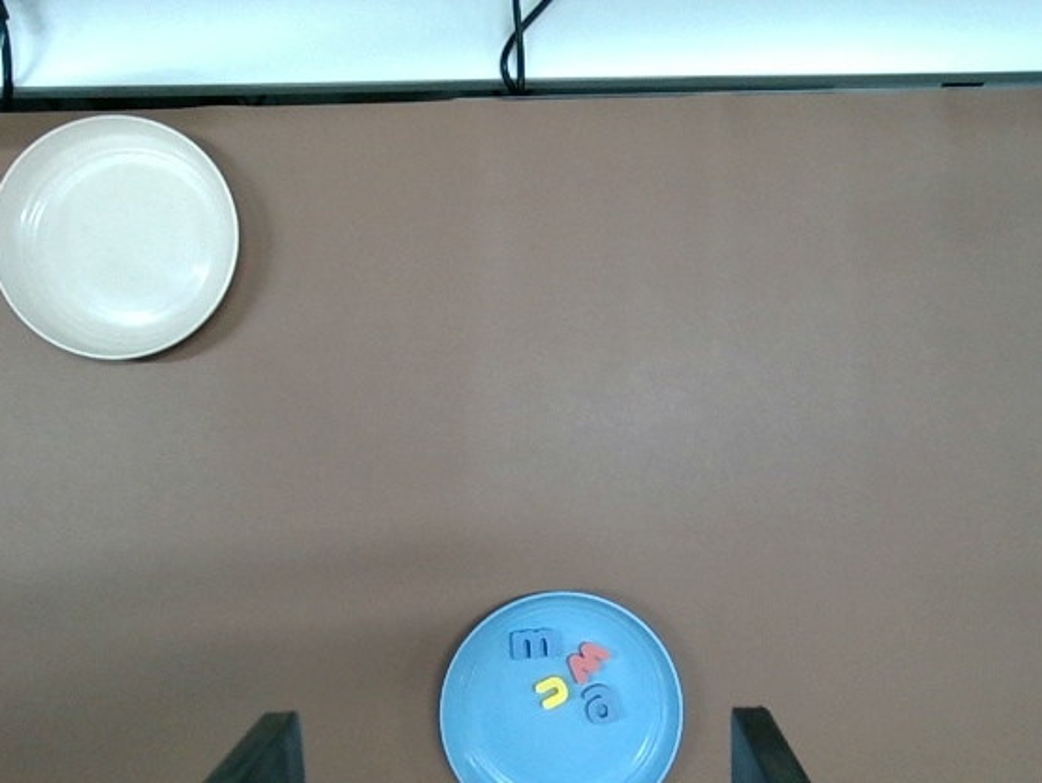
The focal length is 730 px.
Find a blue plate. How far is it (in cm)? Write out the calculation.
Position in the image: (559, 695)
Endpoints: (441, 713), (681, 713)
Span in the image = 681 - 441 = 240 px
Physical span ≈ 19.6 cm
Depth = focal length · physical span / span in the image = 730 · 19.6 / 240 = 59.6 cm
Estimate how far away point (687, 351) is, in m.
0.62
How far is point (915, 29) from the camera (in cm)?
63.4
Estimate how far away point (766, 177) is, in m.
0.63
